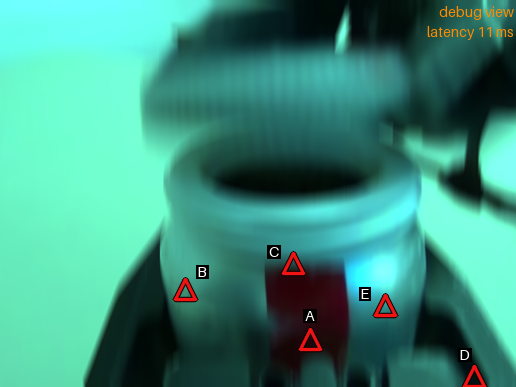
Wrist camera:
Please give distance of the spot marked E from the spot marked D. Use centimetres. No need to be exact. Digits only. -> 2
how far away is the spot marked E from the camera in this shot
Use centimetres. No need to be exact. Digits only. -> 7
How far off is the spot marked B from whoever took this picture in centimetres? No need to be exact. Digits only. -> 7
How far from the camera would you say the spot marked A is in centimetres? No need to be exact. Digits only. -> 7
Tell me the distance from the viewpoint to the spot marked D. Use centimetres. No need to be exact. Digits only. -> 6
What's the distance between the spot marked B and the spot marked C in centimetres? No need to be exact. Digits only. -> 2
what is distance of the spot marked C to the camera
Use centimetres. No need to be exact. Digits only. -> 7
